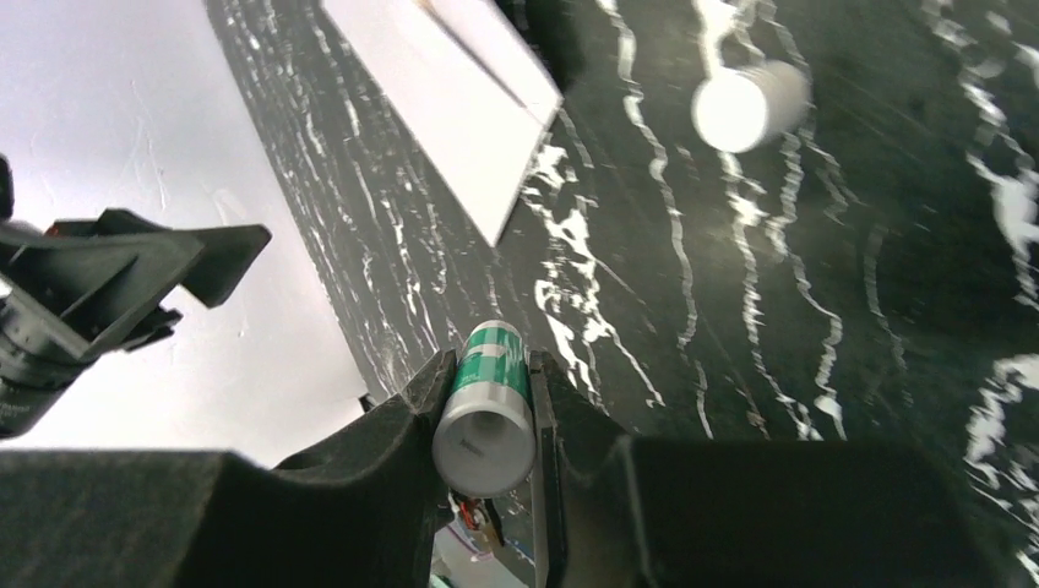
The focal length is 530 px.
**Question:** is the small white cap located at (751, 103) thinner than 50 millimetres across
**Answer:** yes

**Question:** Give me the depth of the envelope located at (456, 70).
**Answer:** 261 millimetres

